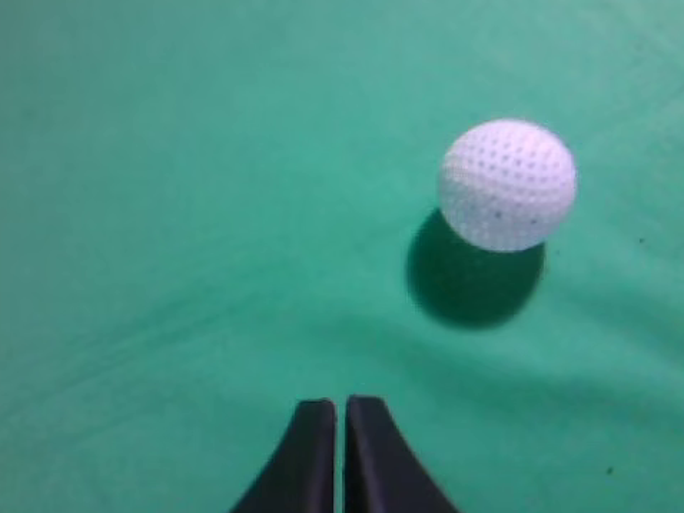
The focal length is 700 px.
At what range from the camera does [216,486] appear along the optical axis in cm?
21.0

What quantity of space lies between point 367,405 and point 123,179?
17.5 centimetres

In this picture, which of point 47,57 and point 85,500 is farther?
point 47,57

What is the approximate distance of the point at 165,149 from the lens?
0.856ft

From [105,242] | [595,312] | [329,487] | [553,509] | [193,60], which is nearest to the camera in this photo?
[329,487]

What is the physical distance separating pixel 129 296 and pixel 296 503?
16.9cm

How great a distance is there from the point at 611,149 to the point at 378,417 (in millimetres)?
175

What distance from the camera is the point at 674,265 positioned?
0.745 ft

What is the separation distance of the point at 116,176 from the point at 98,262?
34 millimetres

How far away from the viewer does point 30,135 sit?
0.268 m

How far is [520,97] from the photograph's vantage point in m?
0.258

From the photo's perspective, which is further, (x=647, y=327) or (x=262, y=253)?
(x=262, y=253)

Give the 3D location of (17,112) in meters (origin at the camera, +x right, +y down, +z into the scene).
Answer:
(-0.125, -0.056, 0.273)

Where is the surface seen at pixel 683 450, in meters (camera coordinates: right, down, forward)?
(0.098, 0.056, 0.204)

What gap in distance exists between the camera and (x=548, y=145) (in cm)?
20.9

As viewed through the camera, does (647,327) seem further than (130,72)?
No

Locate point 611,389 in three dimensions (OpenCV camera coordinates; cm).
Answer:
(8.1, 4.0, 21.3)

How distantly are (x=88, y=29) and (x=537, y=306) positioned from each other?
0.680ft

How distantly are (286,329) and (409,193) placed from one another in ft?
0.210

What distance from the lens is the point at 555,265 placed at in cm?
23.0

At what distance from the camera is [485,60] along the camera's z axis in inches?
10.47

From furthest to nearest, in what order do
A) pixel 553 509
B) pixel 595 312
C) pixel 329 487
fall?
pixel 595 312 → pixel 553 509 → pixel 329 487

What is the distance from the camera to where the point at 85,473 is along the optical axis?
8.45 inches
